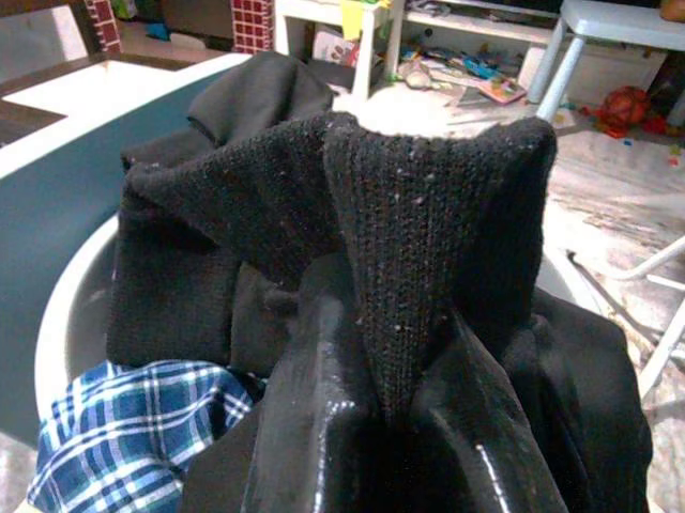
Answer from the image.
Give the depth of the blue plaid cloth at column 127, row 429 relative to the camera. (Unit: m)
0.154

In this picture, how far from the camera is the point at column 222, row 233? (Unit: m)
0.114

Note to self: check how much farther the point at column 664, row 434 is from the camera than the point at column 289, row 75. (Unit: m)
0.515

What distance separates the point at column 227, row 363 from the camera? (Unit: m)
0.175

